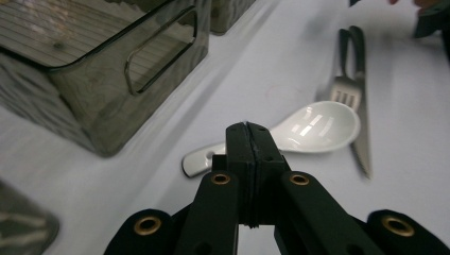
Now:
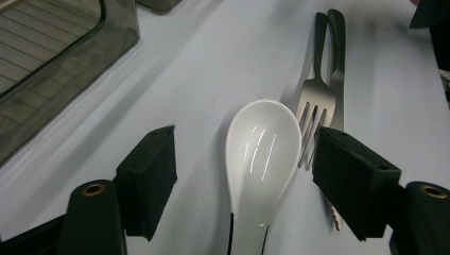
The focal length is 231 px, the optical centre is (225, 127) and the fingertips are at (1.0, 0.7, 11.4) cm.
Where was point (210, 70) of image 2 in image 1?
[261, 73]
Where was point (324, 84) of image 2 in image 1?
[350, 79]
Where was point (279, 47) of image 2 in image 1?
[311, 55]
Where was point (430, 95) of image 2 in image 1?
[442, 88]
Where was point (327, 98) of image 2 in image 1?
[353, 88]
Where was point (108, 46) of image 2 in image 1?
[193, 57]
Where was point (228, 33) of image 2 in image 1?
[271, 47]
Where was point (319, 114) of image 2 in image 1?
[348, 99]
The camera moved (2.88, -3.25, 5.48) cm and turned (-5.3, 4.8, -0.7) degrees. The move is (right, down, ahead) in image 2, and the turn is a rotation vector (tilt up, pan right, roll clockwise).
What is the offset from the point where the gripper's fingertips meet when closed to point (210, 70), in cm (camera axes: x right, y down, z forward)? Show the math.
Same point in image 1: (261, 73)
Lens distortion: small
Corrected for the turn = (261, 73) rotated by (5.3, -4.8, 0.7) degrees = (243, 51)
Shift in x = 243 - 210 = 33 px
Pixels from centre = 243 - 225 = 18 px
Depth = (focal length * move right - pixels from centre * move ahead) / shift = (231 * 2.88 - 18 * 5.48) / 33 = (665.28 - 98.64) / 33 = 566.64 / 33 = 17.2 cm
Right of the camera = (x - centre x) * depth / focal length = (210 - 225) * 17.2 / 231 = -1.1 cm
Down from the camera = (y - centre y) * depth / focal length = (70 - 127) * 17.2 / 231 = -4.2 cm
From the fingertips = (right, down, depth) - fingertips = (-1.1, -4.2, 17.2) - (1.0, 0.7, 11.4) = (-2.1, -4.9, 5.8) cm
Between the fingers? no
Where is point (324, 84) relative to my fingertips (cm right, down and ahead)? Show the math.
Same point in image 1: (350, 79)
Lens distortion: small
Corrected for the turn = (350, 79) rotated by (5.3, -4.8, 0.7) degrees = (329, 60)
Shift in y = 60 - 84 = -24 px
Pixels from centre = 60 - 127 = -67 px
Depth = (focal length * move down - pixels from centre * move ahead) / shift = (231 * (-3.25) - (-67) * 5.48) / (-24) = (-750.75 - (-367.16)) / (-24) = -383.59 / (-24) = 16.0 cm
Right of the camera = (x - centre x) * depth / focal length = (324 - 225) * 16.0 / 231 = 6.9 cm
Down from the camera = (y - centre y) * depth / focal length = (84 - 127) * 16.0 / 231 = -3.0 cm
From the fingertips = (right, down, depth) - fingertips = (6.9, -3.0, 16.0) - (1.0, 0.7, 11.4) = (5.9, -3.7, 4.6) cm
Between the fingers? no
